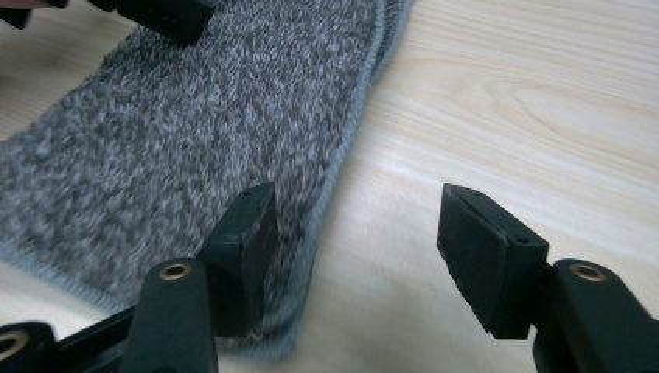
[INFO] camera depth of the towel seen at (195, 132) (cm): 14.6
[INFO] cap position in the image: Cap not visible
